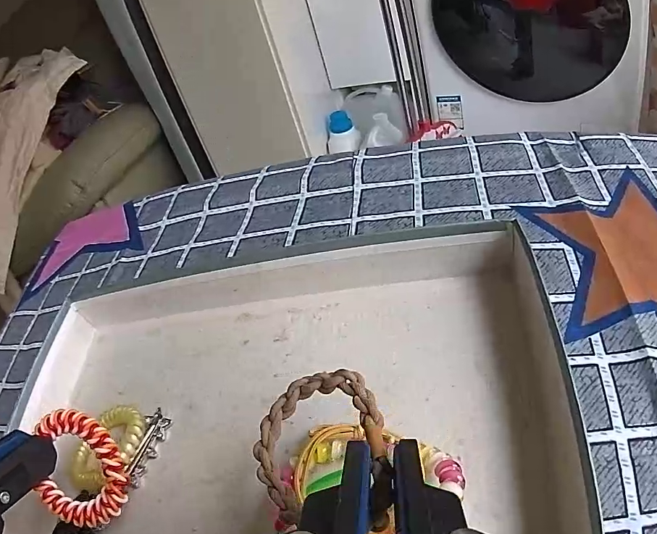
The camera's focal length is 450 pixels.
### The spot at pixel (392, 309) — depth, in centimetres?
22.8 centimetres

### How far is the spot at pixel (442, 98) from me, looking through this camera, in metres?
1.116 metres

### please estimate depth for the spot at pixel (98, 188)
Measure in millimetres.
835 millimetres

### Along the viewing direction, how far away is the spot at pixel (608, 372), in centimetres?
17.0 centimetres

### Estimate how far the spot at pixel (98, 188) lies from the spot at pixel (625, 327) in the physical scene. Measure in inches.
36.4 inches

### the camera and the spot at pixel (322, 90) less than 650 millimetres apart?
no

